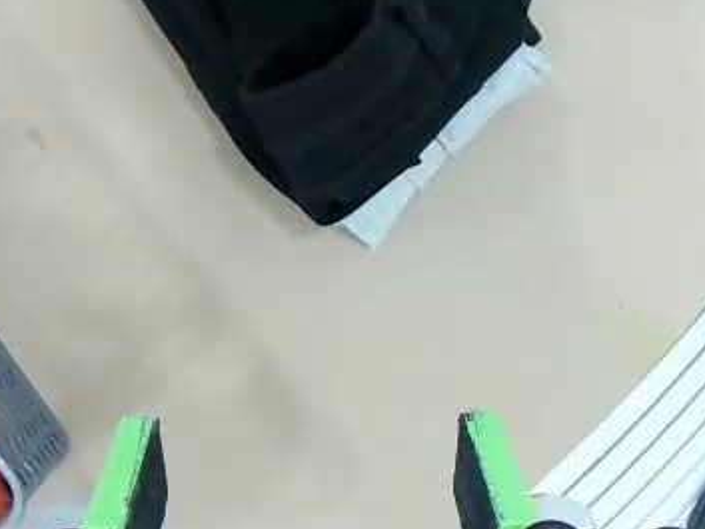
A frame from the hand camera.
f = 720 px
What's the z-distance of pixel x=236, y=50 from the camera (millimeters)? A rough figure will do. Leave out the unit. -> 387
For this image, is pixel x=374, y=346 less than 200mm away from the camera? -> no
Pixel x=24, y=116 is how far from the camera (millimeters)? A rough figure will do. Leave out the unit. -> 446
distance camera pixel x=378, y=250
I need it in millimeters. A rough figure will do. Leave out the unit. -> 471
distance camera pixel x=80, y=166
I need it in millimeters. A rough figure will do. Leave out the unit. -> 451
